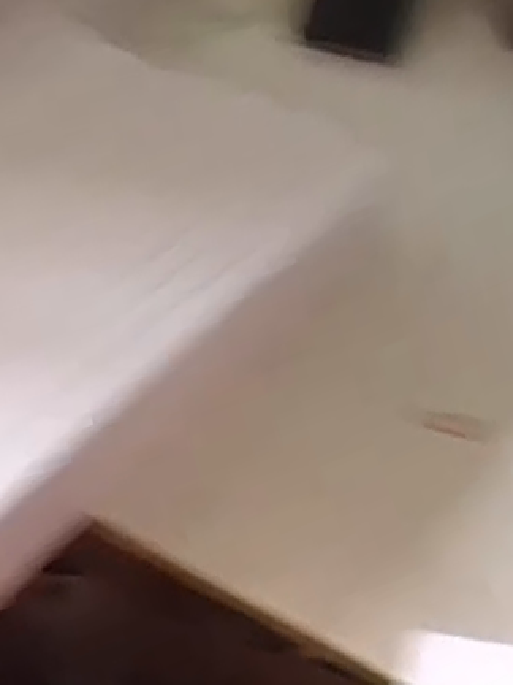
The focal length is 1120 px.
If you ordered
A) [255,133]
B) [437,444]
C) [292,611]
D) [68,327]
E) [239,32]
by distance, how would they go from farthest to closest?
[239,32], [255,133], [68,327], [437,444], [292,611]

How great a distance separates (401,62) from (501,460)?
1.061 feet

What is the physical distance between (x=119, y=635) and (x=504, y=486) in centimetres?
49.7

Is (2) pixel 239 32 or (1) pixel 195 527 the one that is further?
(2) pixel 239 32

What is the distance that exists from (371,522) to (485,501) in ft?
0.186

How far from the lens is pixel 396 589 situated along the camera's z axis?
471 millimetres

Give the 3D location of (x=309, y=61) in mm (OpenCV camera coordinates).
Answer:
(36, -181, 759)

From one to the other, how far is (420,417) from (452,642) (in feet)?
0.464

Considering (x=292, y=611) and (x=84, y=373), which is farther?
(x=84, y=373)

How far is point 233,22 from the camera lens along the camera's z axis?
2.504ft

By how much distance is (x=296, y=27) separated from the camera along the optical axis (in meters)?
0.774

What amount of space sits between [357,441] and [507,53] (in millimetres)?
320

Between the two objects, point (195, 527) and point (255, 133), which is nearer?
point (195, 527)

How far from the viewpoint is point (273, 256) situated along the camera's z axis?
1.929 feet

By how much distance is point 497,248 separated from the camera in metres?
0.625

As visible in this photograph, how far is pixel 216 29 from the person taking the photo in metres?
0.766

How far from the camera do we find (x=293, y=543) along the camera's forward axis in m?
0.498

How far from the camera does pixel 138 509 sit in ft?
1.678

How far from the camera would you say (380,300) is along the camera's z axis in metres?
0.582

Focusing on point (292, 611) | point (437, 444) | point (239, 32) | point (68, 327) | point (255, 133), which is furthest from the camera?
point (239, 32)

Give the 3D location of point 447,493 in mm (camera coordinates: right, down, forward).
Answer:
(88, 70, 509)

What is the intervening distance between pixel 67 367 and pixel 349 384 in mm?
135

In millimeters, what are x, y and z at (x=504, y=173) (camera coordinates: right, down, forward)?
(145, -97, 663)
